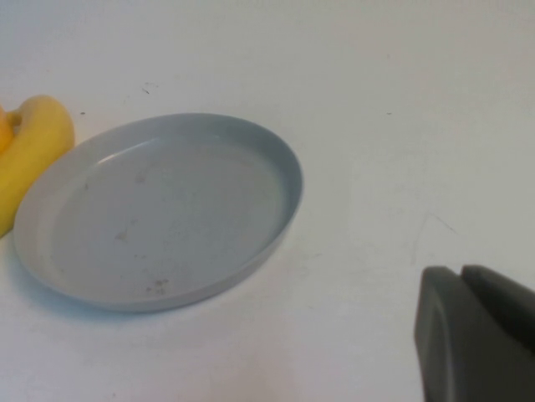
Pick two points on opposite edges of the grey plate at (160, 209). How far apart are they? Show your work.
True size ≈ 18.6 cm
Edges: (16, 252), (302, 176)
Size in the image = √((302 - 16)² + (252 - 176)²) = 296 px
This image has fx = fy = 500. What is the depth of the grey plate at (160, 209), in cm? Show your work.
Depth = focal length · true size / size in the image = 500 · 18.6 / 296 = 31.4 cm
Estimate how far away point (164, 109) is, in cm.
44.2
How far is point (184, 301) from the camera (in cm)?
27.8
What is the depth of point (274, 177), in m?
0.35
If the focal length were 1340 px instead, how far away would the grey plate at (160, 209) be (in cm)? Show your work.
Depth = focal length · true size / size in the image = 1340 · 18.6 / 296 = 84.2 cm
